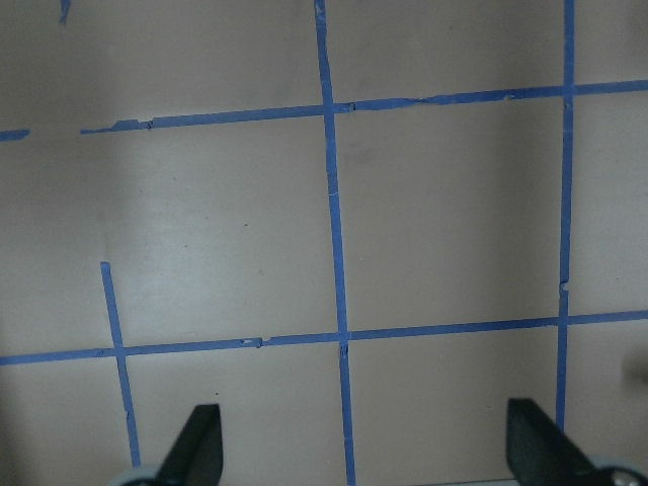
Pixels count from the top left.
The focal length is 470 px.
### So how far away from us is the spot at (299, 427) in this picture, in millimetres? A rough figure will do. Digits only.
537

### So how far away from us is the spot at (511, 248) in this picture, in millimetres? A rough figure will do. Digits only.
496

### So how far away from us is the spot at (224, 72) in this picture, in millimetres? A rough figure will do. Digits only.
464

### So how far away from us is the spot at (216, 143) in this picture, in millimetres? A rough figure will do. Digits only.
477

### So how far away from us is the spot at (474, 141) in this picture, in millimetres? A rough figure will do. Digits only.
475

